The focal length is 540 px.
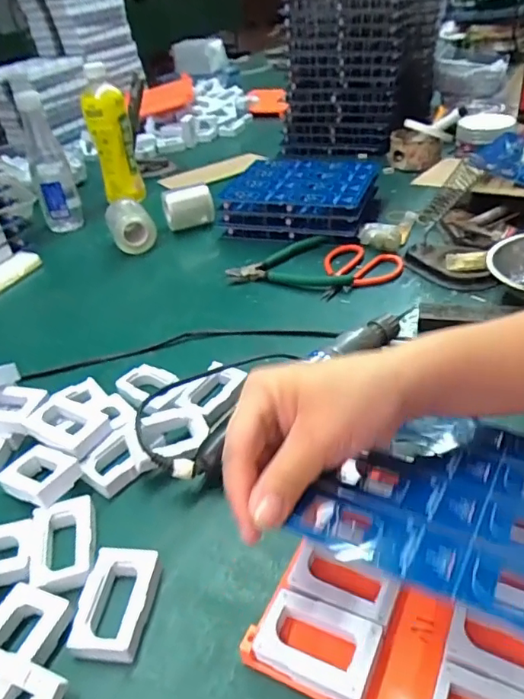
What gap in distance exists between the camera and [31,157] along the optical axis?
0.787 meters

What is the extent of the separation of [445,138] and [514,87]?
1.262 feet

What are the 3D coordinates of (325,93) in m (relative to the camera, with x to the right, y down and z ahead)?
(0.113, -0.456, 0.953)

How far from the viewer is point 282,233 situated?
725 millimetres

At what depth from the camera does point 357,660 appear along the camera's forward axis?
10.59 inches

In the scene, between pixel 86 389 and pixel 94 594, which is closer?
pixel 94 594

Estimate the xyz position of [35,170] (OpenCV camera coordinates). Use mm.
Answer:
(-338, -266, 799)

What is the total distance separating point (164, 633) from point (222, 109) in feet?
3.862

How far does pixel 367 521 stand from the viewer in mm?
258

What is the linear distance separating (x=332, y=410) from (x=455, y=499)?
79 millimetres

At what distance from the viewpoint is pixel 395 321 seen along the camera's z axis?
0.477 meters

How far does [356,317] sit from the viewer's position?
549 millimetres

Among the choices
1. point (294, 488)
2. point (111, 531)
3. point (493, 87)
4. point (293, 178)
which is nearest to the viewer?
point (294, 488)

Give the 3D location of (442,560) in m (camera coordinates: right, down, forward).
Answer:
(0.079, 0.093, 0.235)

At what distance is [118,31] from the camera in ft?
4.175

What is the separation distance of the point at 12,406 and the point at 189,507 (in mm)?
191

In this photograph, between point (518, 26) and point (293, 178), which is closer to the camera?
point (293, 178)

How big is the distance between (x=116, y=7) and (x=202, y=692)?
1.400 meters

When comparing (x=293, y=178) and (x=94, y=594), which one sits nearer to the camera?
(x=94, y=594)

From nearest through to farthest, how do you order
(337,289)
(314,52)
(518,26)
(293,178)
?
1. (337,289)
2. (293,178)
3. (314,52)
4. (518,26)

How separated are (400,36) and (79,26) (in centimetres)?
73.7

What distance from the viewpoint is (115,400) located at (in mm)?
462

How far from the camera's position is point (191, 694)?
0.282 m
